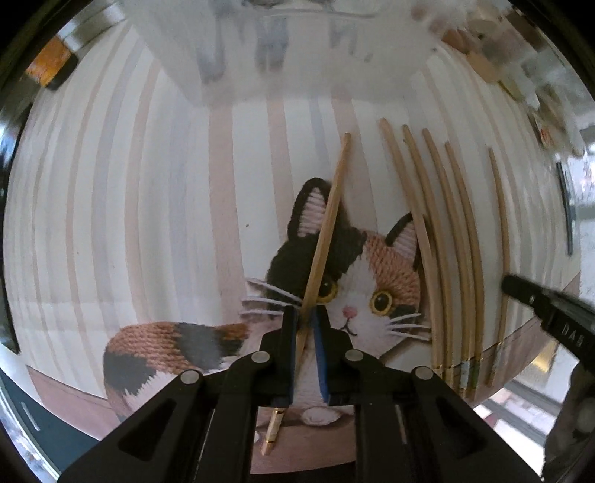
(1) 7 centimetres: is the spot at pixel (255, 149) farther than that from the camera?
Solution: Yep
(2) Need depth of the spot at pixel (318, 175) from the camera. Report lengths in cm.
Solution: ~13.8 centimetres
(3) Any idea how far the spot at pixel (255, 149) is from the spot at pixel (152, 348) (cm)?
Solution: ~15.4 centimetres
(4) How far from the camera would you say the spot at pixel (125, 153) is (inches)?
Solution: ~4.9 inches
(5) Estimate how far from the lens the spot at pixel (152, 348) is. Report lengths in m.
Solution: ~0.126 metres
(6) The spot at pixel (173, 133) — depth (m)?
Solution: ~0.128 metres
